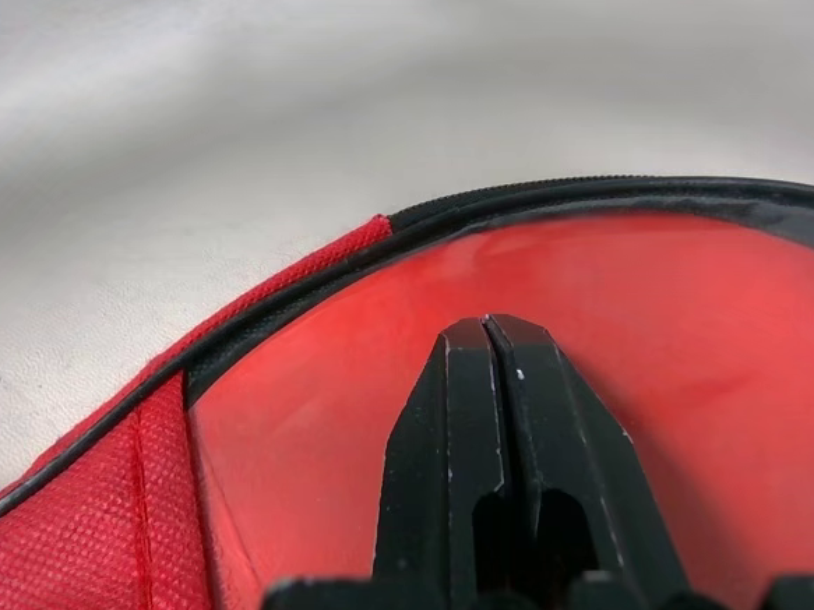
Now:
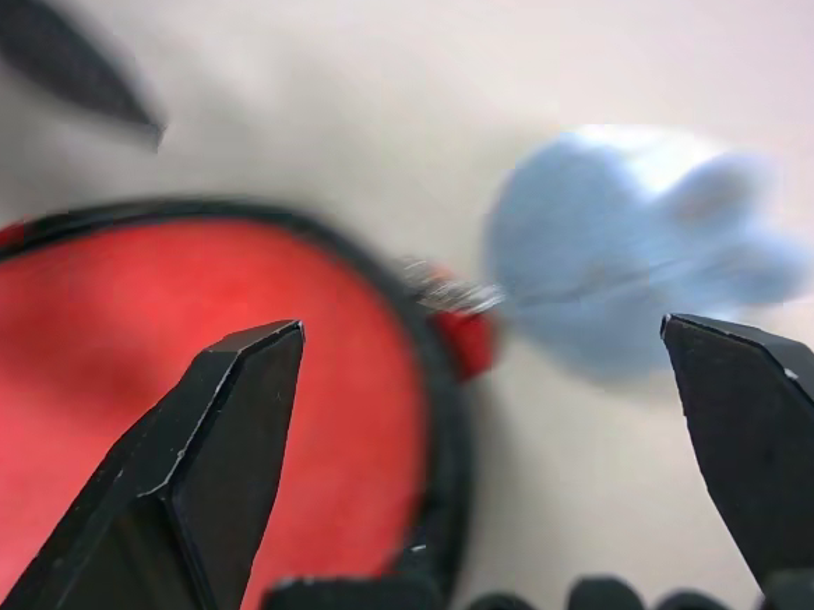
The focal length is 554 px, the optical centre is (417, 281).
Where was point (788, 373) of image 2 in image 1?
on the gripper
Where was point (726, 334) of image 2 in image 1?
on the gripper
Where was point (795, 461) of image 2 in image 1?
on the gripper
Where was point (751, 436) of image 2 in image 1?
on the gripper
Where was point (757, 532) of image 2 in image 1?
on the gripper
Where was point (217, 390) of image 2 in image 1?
on the gripper
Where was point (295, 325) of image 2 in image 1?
on the gripper
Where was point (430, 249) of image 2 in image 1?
out of view
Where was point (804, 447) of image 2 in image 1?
on the gripper
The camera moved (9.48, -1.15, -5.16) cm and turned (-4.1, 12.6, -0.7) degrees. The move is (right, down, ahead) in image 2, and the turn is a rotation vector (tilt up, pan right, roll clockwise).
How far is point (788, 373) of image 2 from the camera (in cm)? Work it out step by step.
In image 1: it moves with the camera, so can't triangulate
Depth by eye ≈ 7.1 cm
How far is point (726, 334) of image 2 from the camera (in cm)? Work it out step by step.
In image 1: it moves with the camera, so can't triangulate
Depth by eye ≈ 8.4 cm
